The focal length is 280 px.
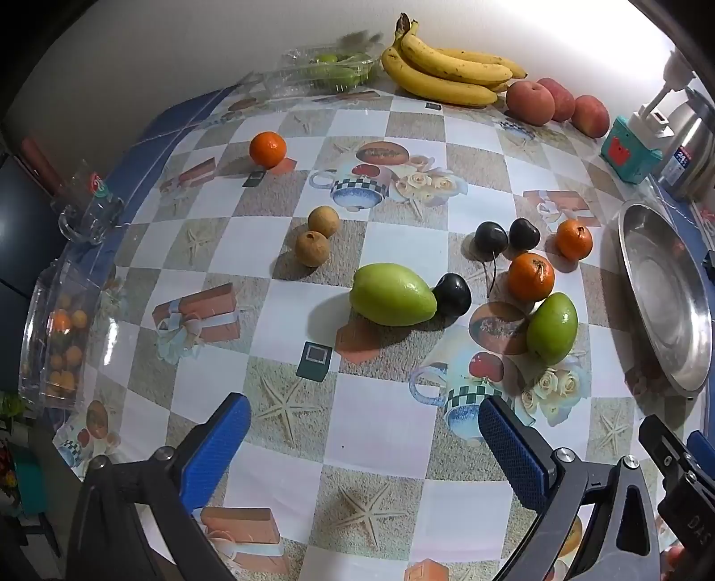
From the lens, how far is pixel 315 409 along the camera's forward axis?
16.9 centimetres

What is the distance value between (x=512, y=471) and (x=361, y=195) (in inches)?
8.93

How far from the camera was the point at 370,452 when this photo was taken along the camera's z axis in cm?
15.8

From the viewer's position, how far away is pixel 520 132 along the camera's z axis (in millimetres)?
252

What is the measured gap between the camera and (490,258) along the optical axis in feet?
0.651

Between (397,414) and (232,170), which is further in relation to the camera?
(232,170)

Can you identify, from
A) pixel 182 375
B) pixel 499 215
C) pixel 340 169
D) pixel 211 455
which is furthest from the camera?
pixel 340 169

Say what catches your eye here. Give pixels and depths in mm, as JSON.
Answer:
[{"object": "large green fruit", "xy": [391, 294], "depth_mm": 158}, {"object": "patterned tablecloth", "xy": [380, 416], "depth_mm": 165}, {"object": "orange tangerine", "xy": [531, 276], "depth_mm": 161}, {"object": "dark plum", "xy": [452, 295], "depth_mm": 169}, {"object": "lone tangerine", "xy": [267, 149], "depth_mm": 225}]

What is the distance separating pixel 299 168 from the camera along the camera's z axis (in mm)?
246

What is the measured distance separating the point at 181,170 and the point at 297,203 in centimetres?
21.2

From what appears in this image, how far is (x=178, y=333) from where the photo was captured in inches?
7.66

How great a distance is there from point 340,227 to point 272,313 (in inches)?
3.49

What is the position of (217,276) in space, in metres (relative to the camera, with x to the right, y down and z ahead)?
(-0.123, -0.033, 0.210)

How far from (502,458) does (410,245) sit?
0.542 ft

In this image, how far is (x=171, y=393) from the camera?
7.00 inches

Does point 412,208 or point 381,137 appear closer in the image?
point 412,208

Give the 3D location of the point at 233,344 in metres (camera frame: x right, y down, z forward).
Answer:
(-0.095, 0.022, 0.188)

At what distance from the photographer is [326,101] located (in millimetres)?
290
